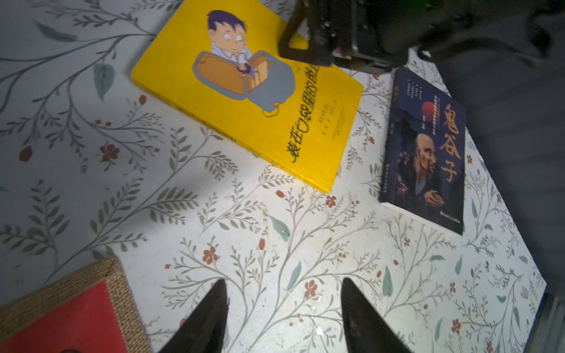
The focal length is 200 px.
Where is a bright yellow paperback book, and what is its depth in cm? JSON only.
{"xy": [279, 104], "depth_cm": 21.2}
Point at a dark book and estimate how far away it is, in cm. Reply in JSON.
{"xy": [422, 184], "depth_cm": 27.3}
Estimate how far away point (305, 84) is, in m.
0.226
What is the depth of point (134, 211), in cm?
16.0
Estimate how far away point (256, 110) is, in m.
0.202
